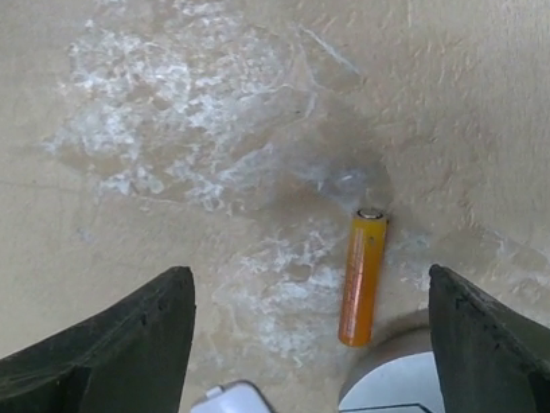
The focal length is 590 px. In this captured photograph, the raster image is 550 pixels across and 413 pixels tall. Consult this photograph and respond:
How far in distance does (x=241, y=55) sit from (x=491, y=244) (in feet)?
0.30

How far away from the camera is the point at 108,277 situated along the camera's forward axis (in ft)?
0.66

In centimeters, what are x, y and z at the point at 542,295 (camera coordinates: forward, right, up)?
(17.5, 8.2, -2.7)

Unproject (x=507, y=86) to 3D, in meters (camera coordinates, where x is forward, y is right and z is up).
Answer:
(0.157, 0.065, 0.033)

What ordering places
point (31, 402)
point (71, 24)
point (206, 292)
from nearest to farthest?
point (31, 402)
point (71, 24)
point (206, 292)

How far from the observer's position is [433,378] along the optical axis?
174mm

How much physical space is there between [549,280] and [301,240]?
0.08 meters

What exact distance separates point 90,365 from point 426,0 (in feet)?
0.41

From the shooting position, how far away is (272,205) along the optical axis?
0.594ft

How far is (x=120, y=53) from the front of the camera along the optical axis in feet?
0.57

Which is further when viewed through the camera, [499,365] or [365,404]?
[365,404]

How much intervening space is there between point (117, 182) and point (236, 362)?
0.236ft

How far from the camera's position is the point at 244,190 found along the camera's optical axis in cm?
18.1

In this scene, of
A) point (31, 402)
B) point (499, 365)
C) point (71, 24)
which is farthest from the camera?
point (71, 24)

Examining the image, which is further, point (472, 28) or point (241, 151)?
point (241, 151)

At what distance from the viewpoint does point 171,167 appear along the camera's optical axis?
183 millimetres

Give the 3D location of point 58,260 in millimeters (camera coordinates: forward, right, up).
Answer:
(202, -72, -18)

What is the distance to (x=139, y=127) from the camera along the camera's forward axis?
0.593ft

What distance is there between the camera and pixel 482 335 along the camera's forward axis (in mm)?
100

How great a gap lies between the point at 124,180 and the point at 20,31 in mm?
54

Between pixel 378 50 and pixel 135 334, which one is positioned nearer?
pixel 135 334

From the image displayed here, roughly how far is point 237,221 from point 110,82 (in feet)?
0.19

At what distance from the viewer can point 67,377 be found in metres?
0.08
